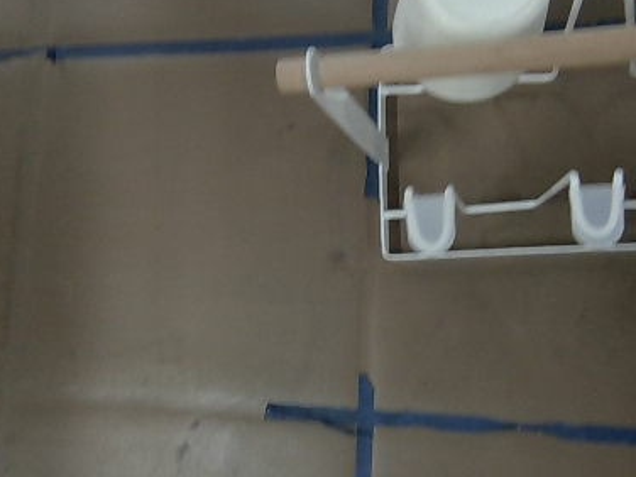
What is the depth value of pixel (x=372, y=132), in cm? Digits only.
43.2
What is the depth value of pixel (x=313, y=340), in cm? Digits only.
48.8
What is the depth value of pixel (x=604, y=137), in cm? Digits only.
44.7
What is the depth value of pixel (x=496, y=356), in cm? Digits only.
45.7
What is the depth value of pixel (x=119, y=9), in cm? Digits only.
54.1
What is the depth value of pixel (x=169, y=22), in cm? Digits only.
52.9
